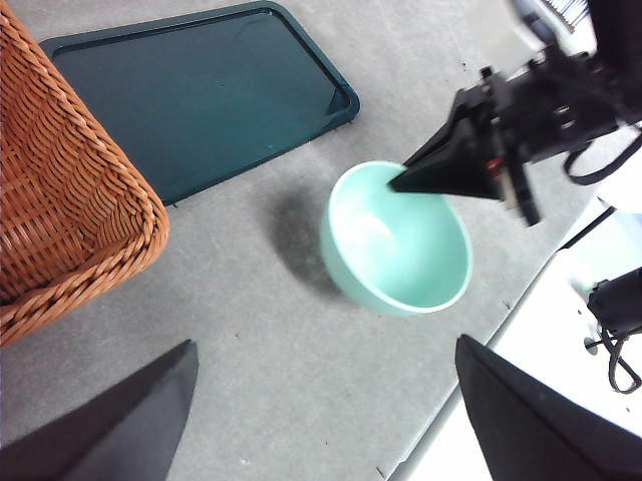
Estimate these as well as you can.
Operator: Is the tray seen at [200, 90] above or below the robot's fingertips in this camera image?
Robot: above
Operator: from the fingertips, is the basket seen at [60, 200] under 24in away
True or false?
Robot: true
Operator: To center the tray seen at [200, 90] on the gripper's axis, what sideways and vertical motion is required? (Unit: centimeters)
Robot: left: 11.5cm and up: 5.4cm
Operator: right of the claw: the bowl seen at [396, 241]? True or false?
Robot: true
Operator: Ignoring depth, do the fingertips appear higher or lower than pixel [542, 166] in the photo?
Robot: lower
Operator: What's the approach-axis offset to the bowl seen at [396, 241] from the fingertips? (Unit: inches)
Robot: 10.4in
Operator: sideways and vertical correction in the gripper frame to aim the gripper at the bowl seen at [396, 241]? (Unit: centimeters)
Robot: right: 5.8cm and down: 6.7cm
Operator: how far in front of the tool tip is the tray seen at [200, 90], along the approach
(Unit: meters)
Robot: 0.321m
